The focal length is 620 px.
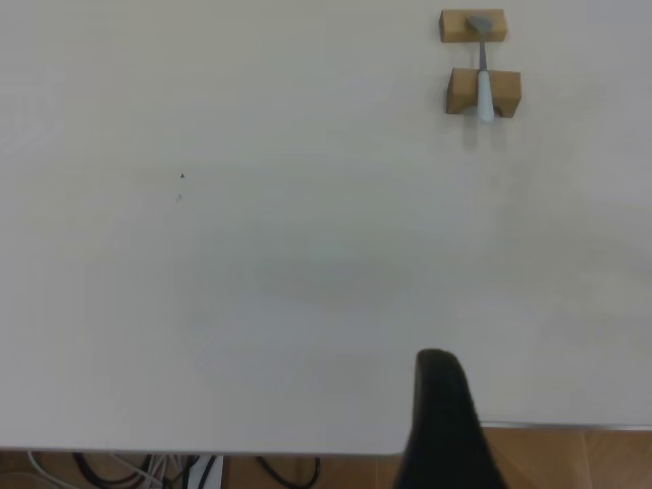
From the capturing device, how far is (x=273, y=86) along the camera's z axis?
1.930 feet

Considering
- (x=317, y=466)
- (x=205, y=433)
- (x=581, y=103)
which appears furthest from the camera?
(x=317, y=466)

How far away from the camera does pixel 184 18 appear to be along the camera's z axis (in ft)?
2.057

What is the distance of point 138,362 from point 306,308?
0.132m

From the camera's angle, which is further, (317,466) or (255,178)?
(317,466)

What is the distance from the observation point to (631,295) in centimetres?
49.2

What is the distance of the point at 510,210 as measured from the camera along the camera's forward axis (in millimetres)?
527

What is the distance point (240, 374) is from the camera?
1.524 ft

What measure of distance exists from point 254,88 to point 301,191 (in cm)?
12.2

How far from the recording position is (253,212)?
1.728 feet

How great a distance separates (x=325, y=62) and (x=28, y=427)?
1.318 ft

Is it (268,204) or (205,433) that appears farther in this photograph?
(268,204)

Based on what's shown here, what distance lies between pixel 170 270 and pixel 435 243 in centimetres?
21.6

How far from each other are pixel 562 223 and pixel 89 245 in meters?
0.390

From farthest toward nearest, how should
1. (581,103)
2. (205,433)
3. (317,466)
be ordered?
(317,466)
(581,103)
(205,433)

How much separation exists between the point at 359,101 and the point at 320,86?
0.133 feet

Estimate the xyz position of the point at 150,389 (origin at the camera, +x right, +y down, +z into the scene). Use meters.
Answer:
(-0.134, 0.101, 0.460)

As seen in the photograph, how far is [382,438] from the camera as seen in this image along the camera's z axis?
0.305 feet

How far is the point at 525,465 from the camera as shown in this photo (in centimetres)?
138.2

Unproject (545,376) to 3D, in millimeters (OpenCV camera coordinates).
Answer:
(157, 92, 464)

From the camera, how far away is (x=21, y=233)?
51.9cm

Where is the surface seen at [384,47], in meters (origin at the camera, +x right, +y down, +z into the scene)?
(0.050, -0.199, 0.609)
